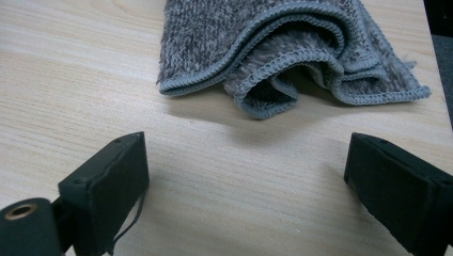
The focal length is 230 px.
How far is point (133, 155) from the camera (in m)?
0.074
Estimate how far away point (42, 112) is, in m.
0.119
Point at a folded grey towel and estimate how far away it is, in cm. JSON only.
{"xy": [278, 48], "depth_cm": 9.1}
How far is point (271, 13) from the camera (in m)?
0.087
